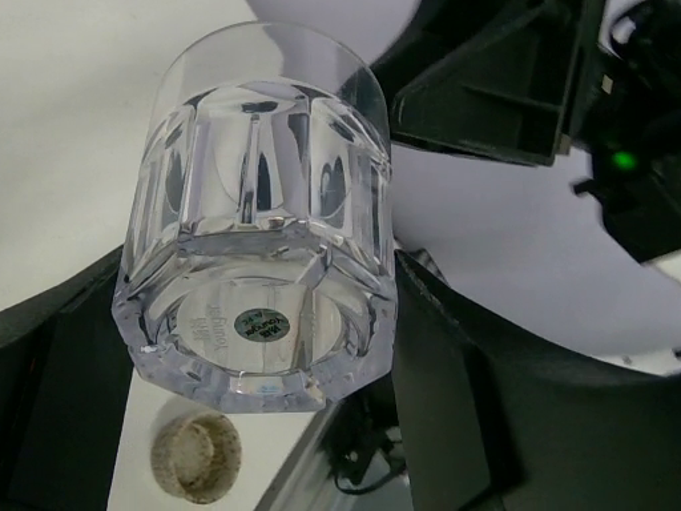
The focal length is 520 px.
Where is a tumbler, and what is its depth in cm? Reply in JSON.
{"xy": [256, 258], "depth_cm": 10.3}
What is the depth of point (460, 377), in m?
0.078
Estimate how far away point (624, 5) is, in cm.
56.6
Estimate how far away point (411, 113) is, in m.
0.185
